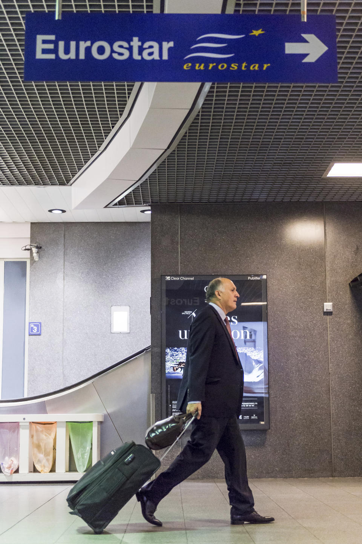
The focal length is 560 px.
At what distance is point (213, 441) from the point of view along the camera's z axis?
387 centimetres

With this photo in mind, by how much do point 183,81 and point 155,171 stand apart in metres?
3.11

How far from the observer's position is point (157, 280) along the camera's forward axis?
667 centimetres

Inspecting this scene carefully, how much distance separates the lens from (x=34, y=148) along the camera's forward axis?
5.22 m

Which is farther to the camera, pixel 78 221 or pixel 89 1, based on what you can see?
pixel 78 221

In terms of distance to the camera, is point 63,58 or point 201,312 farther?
point 201,312

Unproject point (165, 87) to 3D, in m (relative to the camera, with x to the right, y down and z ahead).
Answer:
(-0.10, -1.27, 3.87)

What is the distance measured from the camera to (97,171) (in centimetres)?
573

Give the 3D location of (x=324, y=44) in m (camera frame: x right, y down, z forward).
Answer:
(0.71, -1.12, 2.78)

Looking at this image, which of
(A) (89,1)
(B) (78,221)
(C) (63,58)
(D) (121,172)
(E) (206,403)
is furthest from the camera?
(B) (78,221)

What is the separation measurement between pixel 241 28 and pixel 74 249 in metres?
6.19

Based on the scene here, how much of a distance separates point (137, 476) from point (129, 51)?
2609 mm

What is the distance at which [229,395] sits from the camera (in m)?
3.97

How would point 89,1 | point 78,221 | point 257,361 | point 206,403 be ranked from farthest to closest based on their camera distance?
1. point 78,221
2. point 257,361
3. point 206,403
4. point 89,1

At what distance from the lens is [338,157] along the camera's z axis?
5508 millimetres

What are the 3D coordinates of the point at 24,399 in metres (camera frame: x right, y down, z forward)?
(-1.84, 1.50, 6.62)

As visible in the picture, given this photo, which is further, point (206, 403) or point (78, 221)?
point (78, 221)

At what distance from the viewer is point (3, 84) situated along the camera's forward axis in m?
4.09

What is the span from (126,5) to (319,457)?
203 inches

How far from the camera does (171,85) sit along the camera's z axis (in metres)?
3.86

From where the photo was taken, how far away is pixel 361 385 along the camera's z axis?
6.52 metres

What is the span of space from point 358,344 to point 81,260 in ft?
13.8

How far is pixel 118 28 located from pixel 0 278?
6.89 m
